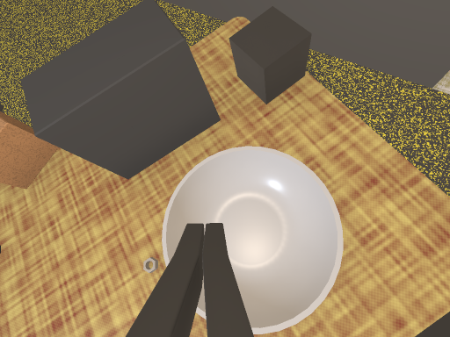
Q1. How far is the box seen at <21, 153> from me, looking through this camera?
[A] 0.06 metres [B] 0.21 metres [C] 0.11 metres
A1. B

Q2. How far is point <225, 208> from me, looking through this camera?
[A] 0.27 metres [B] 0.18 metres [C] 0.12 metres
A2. B

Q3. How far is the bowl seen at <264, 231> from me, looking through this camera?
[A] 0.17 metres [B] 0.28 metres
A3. A

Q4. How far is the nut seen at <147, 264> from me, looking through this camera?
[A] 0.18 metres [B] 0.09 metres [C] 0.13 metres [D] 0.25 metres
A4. A

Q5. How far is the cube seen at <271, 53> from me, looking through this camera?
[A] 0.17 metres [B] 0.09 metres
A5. A

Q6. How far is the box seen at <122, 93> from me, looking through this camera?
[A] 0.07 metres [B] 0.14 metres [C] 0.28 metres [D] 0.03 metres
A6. B

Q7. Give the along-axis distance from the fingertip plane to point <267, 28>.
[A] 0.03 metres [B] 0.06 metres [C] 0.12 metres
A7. C

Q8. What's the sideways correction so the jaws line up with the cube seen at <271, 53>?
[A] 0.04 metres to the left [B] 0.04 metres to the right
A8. B

